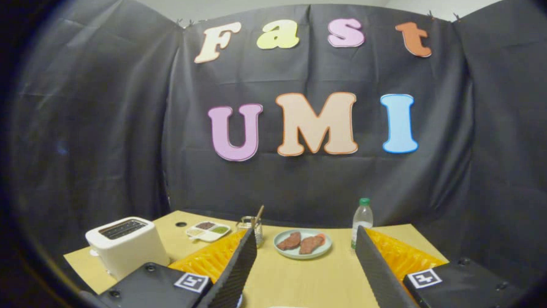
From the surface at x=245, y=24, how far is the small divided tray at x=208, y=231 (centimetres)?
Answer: 119.2 centimetres or so.
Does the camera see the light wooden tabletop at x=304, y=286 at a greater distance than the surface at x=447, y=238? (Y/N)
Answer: N
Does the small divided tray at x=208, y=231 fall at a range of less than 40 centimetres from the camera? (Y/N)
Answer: N
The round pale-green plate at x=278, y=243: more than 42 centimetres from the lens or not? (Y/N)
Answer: Y
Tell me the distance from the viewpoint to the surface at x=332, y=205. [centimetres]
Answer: It's roughly 81.2 centimetres from the lens.
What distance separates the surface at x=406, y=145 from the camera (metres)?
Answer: The camera is 0.683 metres from the surface at x=406, y=145.
